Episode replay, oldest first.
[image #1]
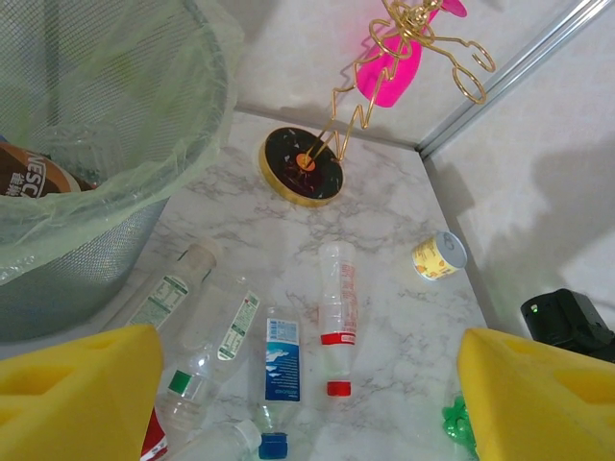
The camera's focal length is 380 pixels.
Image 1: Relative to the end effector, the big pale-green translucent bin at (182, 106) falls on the left.
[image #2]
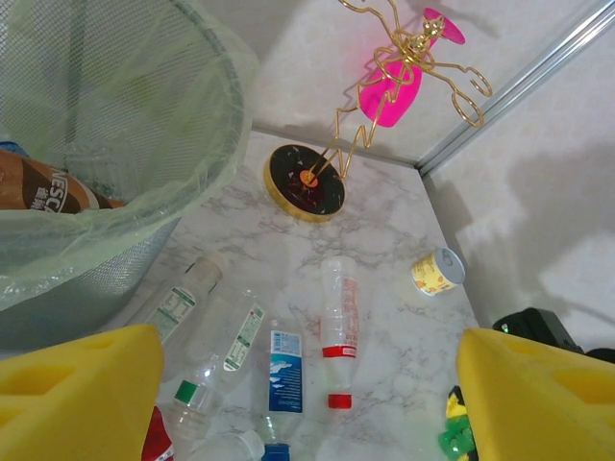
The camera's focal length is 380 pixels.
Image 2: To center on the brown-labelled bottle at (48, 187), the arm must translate left.
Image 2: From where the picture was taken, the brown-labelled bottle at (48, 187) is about 290 millimetres away.
